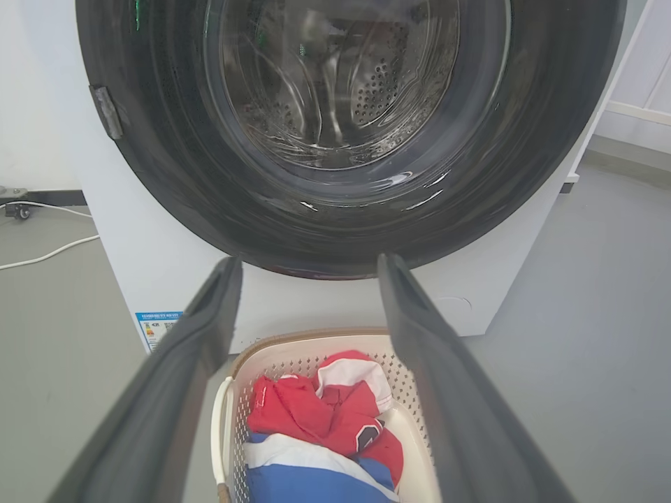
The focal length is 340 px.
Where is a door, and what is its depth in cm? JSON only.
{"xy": [174, 175], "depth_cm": 35.3}
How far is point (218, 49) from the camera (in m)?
0.337
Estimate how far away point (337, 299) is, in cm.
53.5
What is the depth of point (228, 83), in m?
0.359
